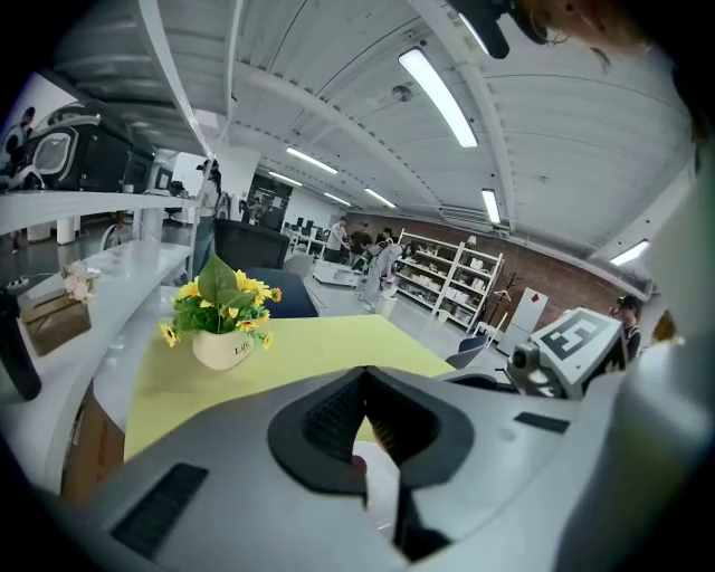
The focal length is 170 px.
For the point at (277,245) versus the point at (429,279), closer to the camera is the point at (277,245).
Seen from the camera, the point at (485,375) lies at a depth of 0.14 metres.
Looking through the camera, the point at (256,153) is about 3.72 metres away.
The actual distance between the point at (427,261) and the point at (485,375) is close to 4.85 metres.
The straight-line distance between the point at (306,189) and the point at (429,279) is 4.54 metres.
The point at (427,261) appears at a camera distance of 4.60 metres.
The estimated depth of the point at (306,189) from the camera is 4.67 metres.
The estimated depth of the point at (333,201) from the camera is 5.01 metres.
